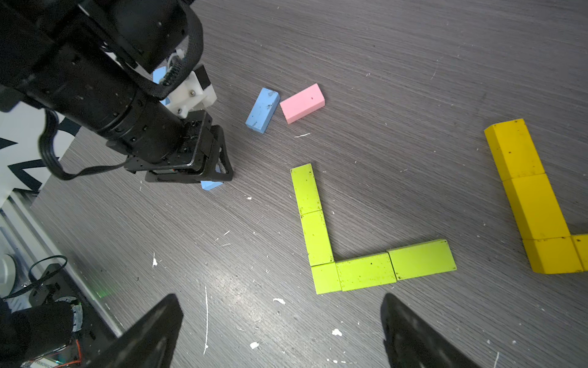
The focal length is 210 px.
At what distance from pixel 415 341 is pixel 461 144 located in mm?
265

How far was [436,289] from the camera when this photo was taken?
0.227 metres

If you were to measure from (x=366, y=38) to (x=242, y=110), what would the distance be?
217 mm

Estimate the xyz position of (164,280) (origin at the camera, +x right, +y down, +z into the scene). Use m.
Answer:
(-0.184, 0.135, 0.315)

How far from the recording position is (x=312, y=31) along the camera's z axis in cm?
33.8

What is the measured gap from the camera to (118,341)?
67mm

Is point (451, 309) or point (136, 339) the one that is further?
point (451, 309)

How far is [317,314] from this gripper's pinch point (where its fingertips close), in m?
0.189

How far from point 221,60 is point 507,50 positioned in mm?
416

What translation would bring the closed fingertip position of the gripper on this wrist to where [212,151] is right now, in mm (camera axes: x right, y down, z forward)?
(-82, -86, 134)

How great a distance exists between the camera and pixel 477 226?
22.9 cm

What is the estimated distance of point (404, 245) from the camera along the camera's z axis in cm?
24.3

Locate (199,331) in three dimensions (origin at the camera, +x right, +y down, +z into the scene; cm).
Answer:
(-11.8, 18.9, 28.5)

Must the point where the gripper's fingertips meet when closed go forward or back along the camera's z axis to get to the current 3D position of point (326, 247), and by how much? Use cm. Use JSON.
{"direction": "forward", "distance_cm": 15.5}

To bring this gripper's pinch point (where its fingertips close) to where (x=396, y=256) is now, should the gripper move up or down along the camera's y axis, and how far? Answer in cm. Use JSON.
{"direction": "down", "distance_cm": 2.3}

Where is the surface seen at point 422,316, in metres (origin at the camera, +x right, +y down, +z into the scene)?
(0.151, 0.134, 0.226)

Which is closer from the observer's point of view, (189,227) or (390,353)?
(390,353)

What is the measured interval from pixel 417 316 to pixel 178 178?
228 millimetres

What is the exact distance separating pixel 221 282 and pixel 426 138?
1.075 ft

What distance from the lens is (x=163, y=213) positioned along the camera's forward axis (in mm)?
340

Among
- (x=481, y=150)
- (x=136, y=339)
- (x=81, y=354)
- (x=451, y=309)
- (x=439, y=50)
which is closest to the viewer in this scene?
(x=136, y=339)

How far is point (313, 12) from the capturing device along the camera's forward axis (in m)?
0.345

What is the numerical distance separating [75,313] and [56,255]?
0.118 meters

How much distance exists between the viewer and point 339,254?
259 mm

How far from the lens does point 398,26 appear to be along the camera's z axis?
0.301 m

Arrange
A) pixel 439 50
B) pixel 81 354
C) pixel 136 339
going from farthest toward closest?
pixel 81 354 → pixel 439 50 → pixel 136 339

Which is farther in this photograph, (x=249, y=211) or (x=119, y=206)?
(x=119, y=206)
